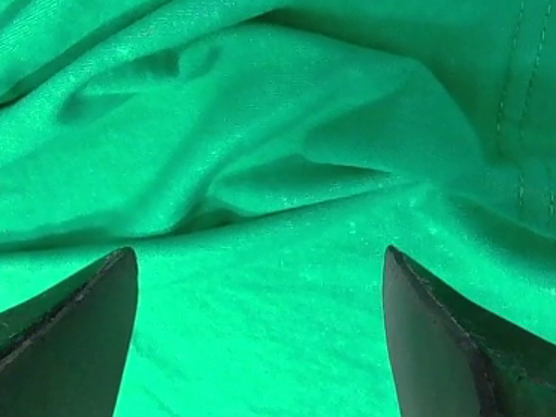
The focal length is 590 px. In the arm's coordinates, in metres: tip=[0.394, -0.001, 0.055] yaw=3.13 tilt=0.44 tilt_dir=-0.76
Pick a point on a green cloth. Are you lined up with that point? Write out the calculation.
Green cloth: pixel (257, 62)
Spot straight below the gripper: (301, 186)
Gap right in the image ≈ -0.013 m
Gap up in the image ≈ 0.039 m
Image right, in the arm's axes = (cos(yaw), sin(yaw)) = (cos(3.13), sin(3.13)) = (-1.000, 0.012)
Image up, in the arm's axes = (-sin(yaw), cos(yaw)) = (-0.012, -1.000)
Move = gap right · image right + gap up · image up = -0.013 · (-1.000, 0.012) + 0.039 · (-0.012, -1.000) = (0.013, -0.039) m
New position = tip + move = (0.394, -0.001) + (0.013, -0.039) = (0.407, -0.040) m
Distance to move = √(0.013² + (-0.039)²) = 0.041 m
Lined up (within 0.02 m)? 0.041 ≥ 0.02, so no
